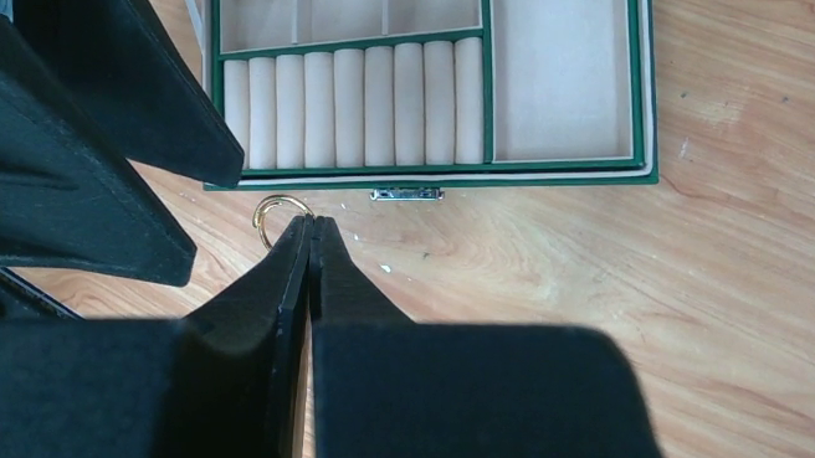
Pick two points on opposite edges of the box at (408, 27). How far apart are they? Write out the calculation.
True size: about 22.5 cm
Opposite edges: (204, 27), (650, 27)
Size in the image = 650 - 204 = 446 px
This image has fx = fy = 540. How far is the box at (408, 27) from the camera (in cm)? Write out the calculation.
Distance from the camera = focal length * true size / size in the image = 540 * 22.5 / 446 = 27.2 cm
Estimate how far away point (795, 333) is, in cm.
26.8
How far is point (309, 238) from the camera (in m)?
0.123
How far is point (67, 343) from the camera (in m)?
0.033
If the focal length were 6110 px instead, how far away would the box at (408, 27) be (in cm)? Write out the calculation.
Distance from the camera = focal length * true size / size in the image = 6110 * 22.5 / 446 = 308.2 cm
